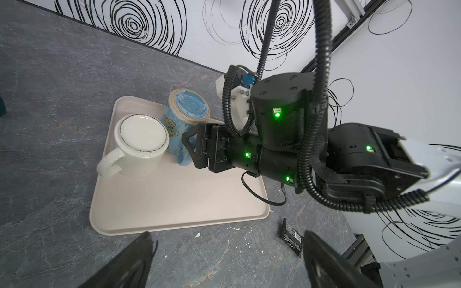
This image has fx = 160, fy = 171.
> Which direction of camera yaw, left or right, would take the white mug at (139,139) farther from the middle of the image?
right
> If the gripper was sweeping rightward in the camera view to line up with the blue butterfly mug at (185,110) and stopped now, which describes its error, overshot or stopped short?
overshot
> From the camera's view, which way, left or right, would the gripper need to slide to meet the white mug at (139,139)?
left
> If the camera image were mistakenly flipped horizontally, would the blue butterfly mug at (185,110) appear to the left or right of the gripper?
right
